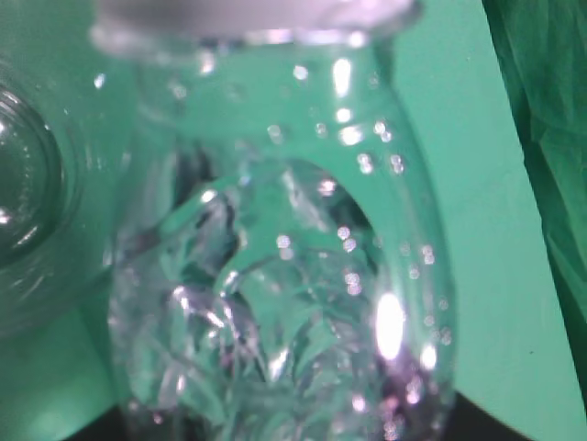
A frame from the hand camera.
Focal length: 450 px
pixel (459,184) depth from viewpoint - 35.5 centimeters
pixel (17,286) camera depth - 16.9 centimeters
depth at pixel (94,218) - 19.3 centimeters
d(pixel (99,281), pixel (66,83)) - 8.5 centimeters
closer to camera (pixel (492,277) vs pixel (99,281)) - pixel (99,281)
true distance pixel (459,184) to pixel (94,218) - 27.0 centimeters
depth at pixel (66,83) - 19.2 centimeters
